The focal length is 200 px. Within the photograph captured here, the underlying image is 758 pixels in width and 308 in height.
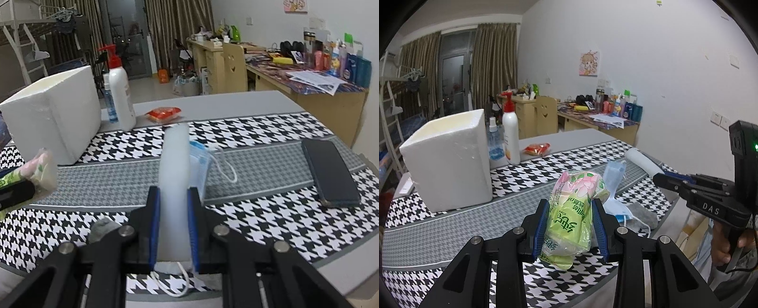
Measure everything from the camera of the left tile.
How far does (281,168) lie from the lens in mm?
303

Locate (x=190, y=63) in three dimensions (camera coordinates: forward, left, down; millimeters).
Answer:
(2931, -34, -1439)

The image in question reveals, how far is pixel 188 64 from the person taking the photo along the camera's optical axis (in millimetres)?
2963

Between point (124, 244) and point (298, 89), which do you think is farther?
point (298, 89)

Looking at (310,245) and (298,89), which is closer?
(310,245)

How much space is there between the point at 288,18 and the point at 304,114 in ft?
4.231

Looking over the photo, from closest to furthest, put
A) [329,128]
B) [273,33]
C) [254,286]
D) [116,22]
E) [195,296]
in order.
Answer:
1. [254,286]
2. [195,296]
3. [329,128]
4. [273,33]
5. [116,22]

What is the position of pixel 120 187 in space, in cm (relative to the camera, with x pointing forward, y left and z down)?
(29.6, 10.7, 5.4)

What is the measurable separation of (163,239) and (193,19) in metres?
3.937

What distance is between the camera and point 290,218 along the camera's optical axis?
225mm

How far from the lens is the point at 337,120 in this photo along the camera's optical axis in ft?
2.445

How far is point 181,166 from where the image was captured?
5.14 inches

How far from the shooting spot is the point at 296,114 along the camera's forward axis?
454mm

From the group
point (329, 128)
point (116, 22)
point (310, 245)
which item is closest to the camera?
point (310, 245)

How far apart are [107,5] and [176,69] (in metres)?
1.991

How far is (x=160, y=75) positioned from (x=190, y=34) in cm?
102.9

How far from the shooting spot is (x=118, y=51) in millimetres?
3425

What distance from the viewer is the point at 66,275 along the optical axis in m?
0.049

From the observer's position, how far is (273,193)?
0.264 metres

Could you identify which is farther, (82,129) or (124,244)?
(82,129)

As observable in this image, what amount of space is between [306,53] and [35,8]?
4499mm

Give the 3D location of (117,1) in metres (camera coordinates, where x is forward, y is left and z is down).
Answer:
(2.819, 1.335, -2.925)

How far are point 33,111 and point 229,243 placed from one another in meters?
0.374
